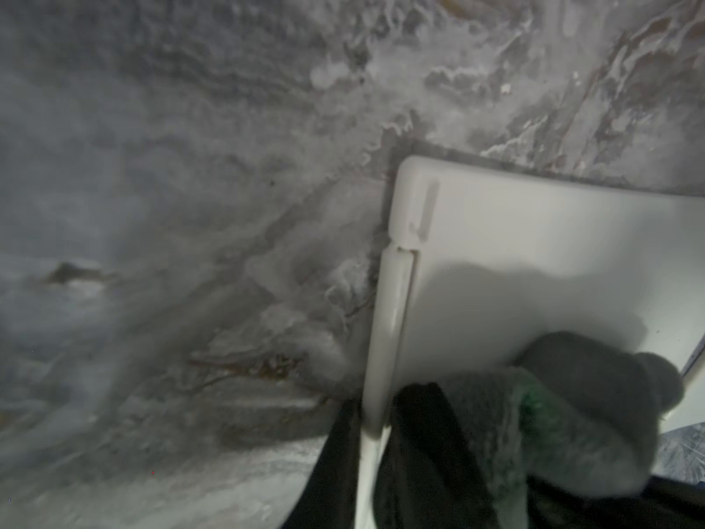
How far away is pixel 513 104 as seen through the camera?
0.223 feet

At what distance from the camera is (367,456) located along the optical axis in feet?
0.296

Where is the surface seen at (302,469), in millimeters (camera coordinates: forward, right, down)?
(91, -14, 56)

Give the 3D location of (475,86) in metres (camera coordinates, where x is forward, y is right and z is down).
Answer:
(0.064, 0.028, -0.038)

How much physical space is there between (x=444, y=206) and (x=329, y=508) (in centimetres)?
6.5

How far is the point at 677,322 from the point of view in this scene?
0.130 m

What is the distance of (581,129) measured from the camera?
7.7 centimetres

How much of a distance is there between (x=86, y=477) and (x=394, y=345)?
0.237 feet

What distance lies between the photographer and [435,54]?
0.059 meters

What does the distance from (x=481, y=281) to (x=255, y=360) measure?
0.062m

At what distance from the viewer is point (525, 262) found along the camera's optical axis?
8.4 centimetres

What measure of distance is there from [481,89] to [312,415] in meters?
0.088

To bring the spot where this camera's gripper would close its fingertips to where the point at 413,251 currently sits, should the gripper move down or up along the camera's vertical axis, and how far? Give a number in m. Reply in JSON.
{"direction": "up", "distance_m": 0.050}

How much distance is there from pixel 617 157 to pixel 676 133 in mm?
27

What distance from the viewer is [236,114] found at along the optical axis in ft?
0.174

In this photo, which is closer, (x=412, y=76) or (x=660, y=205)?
(x=412, y=76)

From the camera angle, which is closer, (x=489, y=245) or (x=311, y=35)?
(x=311, y=35)

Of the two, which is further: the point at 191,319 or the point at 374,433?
the point at 374,433

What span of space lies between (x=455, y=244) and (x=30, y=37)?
79 mm

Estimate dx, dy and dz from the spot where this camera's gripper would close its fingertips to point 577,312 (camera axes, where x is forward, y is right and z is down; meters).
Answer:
(0.004, 0.073, -0.031)

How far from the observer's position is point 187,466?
7.8cm

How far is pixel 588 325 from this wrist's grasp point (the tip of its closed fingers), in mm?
87

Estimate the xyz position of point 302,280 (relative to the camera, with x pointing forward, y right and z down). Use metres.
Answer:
(0.069, -0.011, 0.003)

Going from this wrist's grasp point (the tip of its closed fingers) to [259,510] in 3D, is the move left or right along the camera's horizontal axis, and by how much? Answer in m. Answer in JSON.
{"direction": "left", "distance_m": 0.035}

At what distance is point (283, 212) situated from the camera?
6.2cm
